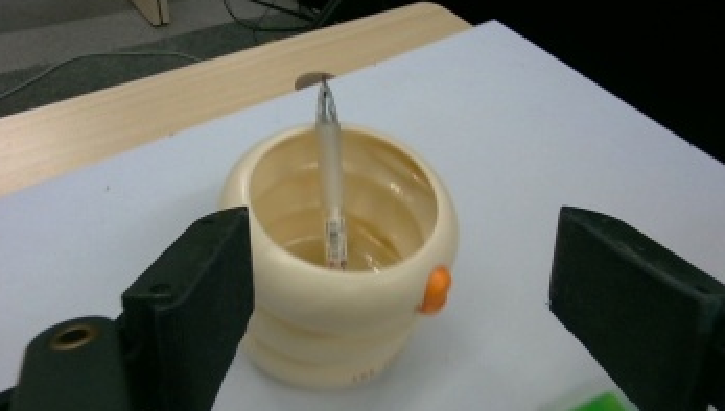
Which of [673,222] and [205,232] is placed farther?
[673,222]

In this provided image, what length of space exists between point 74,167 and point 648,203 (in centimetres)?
43.9

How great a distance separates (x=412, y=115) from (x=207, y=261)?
0.33 meters

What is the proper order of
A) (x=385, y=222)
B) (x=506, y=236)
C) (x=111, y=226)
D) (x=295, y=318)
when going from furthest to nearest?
(x=506, y=236) > (x=111, y=226) > (x=385, y=222) > (x=295, y=318)

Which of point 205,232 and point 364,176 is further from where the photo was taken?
point 364,176

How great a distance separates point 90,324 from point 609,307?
0.09 metres

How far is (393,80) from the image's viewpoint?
419 millimetres

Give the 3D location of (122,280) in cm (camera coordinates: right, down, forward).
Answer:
(-13.2, 4.1, 25.0)

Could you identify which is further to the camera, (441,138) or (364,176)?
(441,138)

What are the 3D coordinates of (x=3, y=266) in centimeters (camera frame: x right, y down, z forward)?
(-19.3, 3.3, 24.3)

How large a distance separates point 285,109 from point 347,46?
15.3cm

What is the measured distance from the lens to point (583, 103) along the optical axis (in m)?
0.45

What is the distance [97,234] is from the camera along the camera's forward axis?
0.27m

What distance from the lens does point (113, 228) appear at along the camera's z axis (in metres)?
0.27

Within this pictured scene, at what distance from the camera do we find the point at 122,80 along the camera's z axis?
1396 mm

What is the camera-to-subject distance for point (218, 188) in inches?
11.88

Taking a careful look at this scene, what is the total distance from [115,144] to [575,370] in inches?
13.67

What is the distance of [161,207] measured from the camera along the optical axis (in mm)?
285

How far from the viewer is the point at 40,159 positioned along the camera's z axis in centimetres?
31.8

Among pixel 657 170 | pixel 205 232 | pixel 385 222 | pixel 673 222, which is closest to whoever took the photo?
pixel 205 232

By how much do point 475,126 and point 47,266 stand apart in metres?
0.33

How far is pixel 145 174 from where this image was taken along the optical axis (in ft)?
0.98

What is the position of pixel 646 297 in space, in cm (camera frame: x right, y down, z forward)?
(4.7, 1.5, 7.4)
